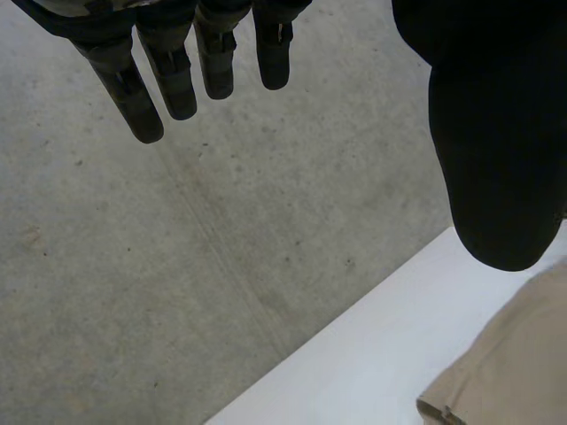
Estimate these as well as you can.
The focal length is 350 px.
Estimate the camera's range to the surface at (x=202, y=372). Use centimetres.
59.5cm
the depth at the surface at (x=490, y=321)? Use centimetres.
38.7cm
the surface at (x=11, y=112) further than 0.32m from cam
yes
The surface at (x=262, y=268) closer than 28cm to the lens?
no
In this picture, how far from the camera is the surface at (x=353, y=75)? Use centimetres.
82.3cm
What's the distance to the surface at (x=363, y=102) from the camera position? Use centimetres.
81.8cm
